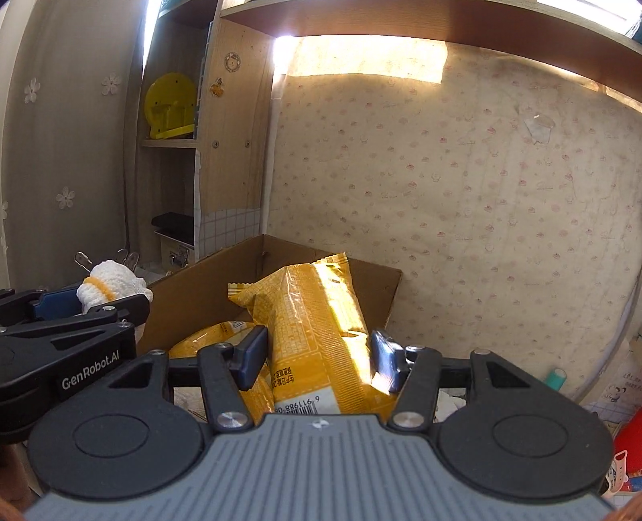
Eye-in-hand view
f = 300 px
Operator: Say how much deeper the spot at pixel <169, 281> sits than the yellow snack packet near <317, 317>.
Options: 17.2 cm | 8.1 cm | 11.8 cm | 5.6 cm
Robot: 17.2 cm
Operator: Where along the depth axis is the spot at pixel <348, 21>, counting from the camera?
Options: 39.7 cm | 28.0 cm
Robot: 28.0 cm
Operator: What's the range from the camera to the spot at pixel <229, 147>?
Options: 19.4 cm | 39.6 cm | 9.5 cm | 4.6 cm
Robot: 39.6 cm
